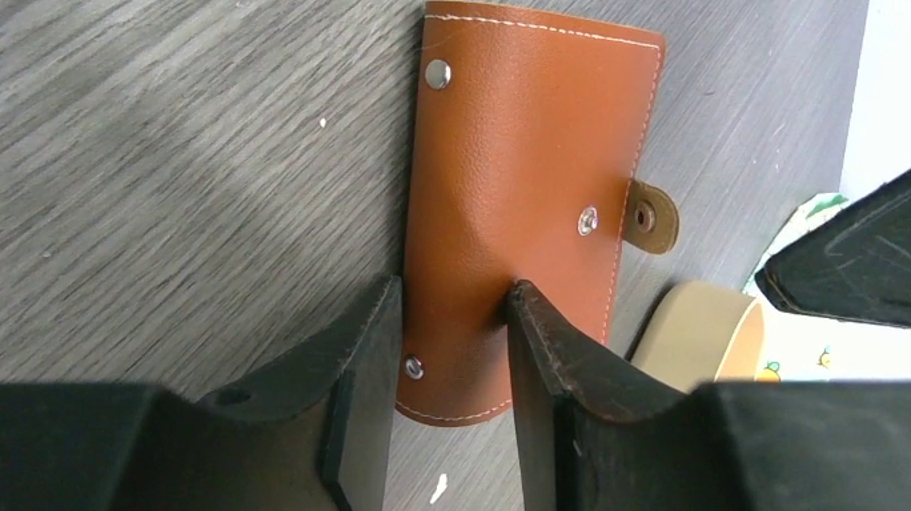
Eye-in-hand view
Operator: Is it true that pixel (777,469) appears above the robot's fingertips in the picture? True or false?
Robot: false
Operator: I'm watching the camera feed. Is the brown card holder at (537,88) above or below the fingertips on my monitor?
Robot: above
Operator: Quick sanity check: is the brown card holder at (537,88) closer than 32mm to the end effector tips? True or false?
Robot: false
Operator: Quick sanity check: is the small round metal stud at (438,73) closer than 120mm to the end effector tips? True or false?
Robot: true
